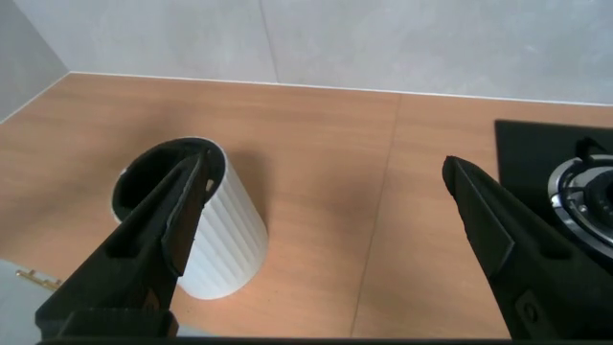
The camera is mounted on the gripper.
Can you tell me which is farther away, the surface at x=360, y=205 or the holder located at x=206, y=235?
Checking the surface at x=360, y=205 against the holder located at x=206, y=235, the farther from the camera turns out to be the surface at x=360, y=205.
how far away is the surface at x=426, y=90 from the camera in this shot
Relative to the camera, the surface at x=426, y=90 sits at a depth of 71 centimeters.
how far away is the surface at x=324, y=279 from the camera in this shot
The surface at x=324, y=279 is at a depth of 46 centimeters.
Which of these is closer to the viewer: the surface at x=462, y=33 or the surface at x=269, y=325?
Between the surface at x=462, y=33 and the surface at x=269, y=325, the one more in the foreground is the surface at x=269, y=325.
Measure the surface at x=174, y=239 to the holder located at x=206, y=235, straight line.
A straight line from the surface at x=174, y=239 to the holder located at x=206, y=235 would be 29 centimeters long.
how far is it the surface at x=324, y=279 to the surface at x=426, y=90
The surface at x=426, y=90 lies at a distance from the surface at x=324, y=279 of about 49 centimeters.
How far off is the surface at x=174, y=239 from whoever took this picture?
Judging by eye, the surface at x=174, y=239 is 9 centimeters from the camera.
